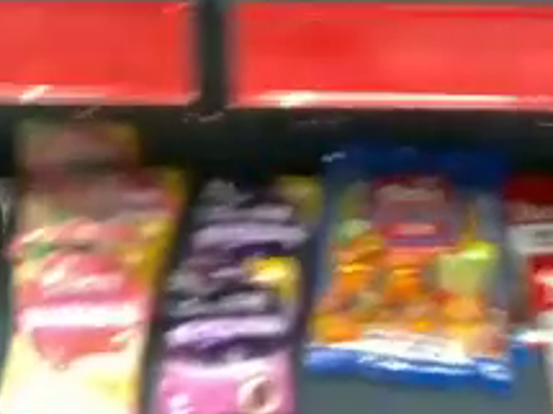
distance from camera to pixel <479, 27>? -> 0.323 m
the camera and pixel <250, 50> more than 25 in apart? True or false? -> False
